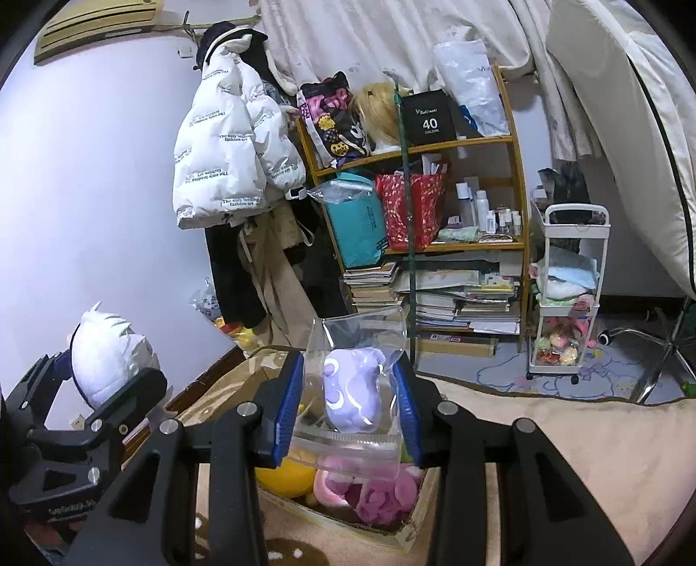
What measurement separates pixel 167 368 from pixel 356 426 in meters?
1.255

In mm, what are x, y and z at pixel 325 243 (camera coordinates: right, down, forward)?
(-89, -192, 1122)

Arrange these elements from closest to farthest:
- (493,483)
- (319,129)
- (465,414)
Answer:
(465,414)
(493,483)
(319,129)

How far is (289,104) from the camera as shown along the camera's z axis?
34.48 inches

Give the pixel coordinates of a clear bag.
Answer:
[353, 391]

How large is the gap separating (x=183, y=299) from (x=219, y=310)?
19.5 centimetres

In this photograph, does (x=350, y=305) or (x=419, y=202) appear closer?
(x=419, y=202)

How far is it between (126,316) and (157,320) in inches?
5.99

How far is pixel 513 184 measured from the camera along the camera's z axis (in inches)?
31.07

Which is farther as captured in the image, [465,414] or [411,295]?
[411,295]

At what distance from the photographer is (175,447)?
5.3cm

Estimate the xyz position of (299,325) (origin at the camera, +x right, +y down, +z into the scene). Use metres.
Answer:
(-0.205, 0.157, 1.146)

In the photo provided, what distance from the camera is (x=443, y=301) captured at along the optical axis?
3.051 ft

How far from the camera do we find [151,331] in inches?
37.03

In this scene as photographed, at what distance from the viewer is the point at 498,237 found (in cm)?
75.1

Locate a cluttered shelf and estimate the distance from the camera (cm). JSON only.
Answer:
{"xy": [435, 244], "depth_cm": 83.5}

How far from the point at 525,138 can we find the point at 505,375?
865 millimetres

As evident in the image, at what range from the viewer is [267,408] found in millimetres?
78

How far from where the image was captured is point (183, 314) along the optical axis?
41.75 inches
